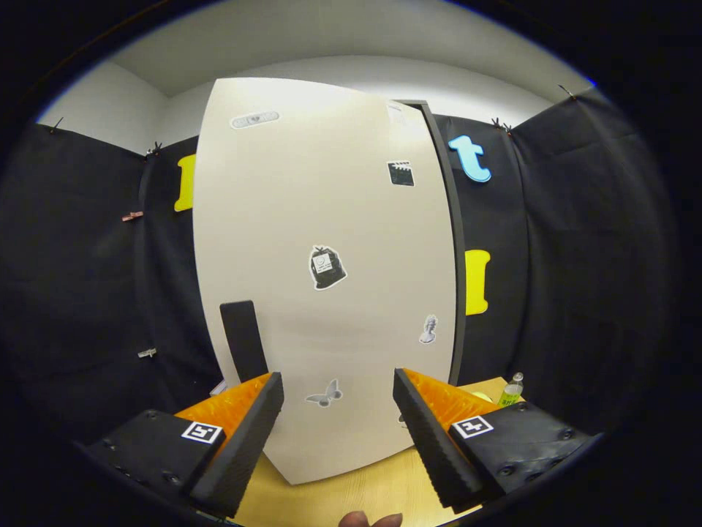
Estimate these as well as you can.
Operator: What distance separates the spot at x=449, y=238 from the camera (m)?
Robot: Roughly 0.345 metres.
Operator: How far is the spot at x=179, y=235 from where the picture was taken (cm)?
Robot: Looks like 76.6 centimetres.
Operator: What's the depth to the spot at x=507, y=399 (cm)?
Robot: Depth: 48.0 centimetres.
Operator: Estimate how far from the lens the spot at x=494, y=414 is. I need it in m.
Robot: 0.067 metres, roughly.
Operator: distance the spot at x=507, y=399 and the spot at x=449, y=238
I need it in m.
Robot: Roughly 0.601 metres in a straight line.
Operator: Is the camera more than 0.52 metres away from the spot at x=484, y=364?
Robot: yep
